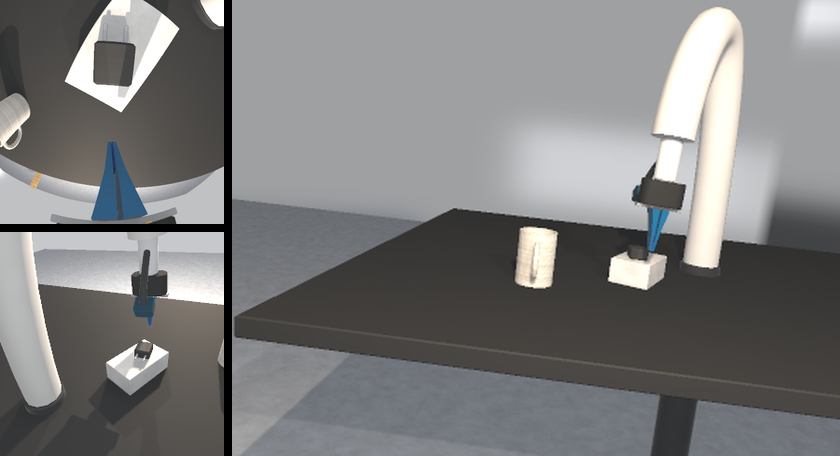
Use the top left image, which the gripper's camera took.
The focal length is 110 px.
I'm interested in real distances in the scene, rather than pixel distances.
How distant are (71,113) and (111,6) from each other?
179 millimetres

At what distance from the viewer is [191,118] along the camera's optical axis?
0.650ft

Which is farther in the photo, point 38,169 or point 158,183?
point 158,183

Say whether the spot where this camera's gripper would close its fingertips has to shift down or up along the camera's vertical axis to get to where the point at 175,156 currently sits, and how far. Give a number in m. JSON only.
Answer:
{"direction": "down", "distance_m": 0.093}

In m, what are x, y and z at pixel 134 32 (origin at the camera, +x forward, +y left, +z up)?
(0.087, -0.025, 0.081)

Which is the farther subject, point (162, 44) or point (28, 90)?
point (28, 90)

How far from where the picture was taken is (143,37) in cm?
9.0

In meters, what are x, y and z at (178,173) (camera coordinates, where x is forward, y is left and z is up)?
(0.332, -0.279, -0.248)

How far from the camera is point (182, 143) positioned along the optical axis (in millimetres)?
238

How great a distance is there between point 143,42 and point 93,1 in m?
0.107

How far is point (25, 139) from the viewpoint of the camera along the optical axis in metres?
0.232

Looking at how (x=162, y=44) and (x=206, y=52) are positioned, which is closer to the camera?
(x=162, y=44)

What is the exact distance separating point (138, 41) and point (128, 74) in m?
0.042

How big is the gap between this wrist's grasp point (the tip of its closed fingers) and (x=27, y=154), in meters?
0.349

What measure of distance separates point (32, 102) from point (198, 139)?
43.2 centimetres

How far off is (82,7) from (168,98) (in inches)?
8.16

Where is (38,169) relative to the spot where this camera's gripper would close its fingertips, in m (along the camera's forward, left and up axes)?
(0.205, 0.295, -0.199)

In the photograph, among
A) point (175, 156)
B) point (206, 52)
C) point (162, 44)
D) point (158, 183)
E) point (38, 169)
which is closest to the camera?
point (162, 44)

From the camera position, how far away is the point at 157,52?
97mm

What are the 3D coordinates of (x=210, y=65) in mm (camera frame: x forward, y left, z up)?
(138, -203, 93)

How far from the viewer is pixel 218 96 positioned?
0.559 feet

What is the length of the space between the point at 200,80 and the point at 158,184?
0.438m

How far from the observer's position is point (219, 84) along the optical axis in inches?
6.15

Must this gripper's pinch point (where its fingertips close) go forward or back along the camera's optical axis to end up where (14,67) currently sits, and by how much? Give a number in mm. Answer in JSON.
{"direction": "forward", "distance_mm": 21}

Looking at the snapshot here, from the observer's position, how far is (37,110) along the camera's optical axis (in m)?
0.185

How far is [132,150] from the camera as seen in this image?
24.1 cm

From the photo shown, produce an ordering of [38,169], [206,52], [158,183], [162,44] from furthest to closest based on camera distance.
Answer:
[158,183] → [38,169] → [206,52] → [162,44]
